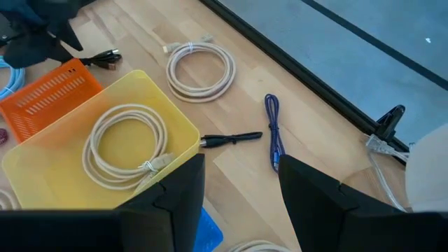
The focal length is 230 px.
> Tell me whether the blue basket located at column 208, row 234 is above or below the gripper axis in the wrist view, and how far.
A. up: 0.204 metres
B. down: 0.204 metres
B
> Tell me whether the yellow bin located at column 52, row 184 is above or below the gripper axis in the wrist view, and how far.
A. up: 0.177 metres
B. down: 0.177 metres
B
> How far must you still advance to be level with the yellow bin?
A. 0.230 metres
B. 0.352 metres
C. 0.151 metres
A
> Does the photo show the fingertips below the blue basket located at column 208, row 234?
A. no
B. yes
A
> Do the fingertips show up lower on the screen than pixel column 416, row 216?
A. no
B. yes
A
